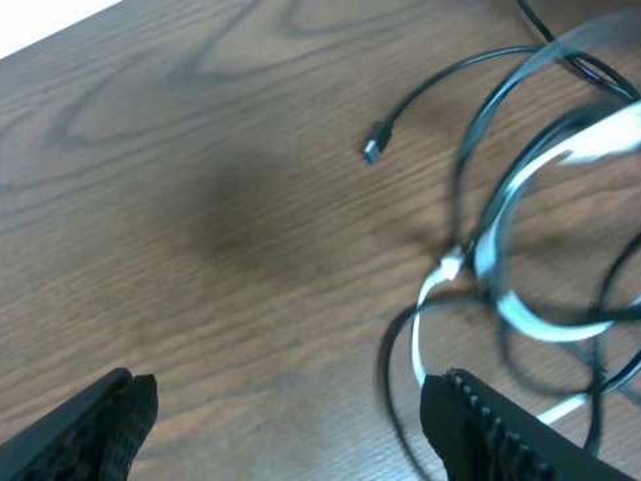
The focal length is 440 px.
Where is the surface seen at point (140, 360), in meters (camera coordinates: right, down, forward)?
(-0.118, 0.078, 0.275)

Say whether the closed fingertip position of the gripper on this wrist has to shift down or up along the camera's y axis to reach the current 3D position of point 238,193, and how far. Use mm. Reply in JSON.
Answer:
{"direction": "up", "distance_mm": 68}

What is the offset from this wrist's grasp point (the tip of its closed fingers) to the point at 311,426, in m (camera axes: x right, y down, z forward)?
(0.002, 0.079, 0.168)

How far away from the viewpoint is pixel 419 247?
0.965 feet

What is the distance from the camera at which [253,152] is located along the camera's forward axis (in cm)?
31.7

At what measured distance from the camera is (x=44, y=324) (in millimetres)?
283

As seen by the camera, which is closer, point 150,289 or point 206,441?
point 206,441

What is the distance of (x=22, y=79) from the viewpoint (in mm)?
342

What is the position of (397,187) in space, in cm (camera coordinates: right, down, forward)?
(5.3, -3.7, 30.7)

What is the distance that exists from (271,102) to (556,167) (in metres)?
0.208

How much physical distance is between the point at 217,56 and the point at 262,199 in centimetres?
13.1

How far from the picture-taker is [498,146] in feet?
1.032

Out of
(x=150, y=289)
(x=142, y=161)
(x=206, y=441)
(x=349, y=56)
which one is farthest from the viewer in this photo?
(x=349, y=56)

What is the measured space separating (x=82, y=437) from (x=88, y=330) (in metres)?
0.241

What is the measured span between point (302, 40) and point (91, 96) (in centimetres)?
17.5

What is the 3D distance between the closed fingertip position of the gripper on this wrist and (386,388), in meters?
0.189

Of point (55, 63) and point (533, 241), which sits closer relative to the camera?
point (533, 241)

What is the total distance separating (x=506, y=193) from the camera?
30.3 cm

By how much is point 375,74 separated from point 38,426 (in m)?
0.323

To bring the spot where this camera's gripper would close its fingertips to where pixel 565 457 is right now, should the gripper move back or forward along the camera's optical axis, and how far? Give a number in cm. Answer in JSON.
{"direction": "back", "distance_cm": 3.2}

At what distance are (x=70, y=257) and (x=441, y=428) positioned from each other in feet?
0.940

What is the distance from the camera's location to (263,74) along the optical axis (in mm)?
337

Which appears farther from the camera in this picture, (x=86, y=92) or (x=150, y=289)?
(x=86, y=92)

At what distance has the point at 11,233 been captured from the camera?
0.303 metres

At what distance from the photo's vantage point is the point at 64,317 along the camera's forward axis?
0.933ft

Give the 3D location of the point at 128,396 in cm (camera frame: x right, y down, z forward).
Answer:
(-4.1, 3.3, 8.9)

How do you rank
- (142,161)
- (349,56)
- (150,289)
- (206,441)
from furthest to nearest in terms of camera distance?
(349,56), (142,161), (150,289), (206,441)
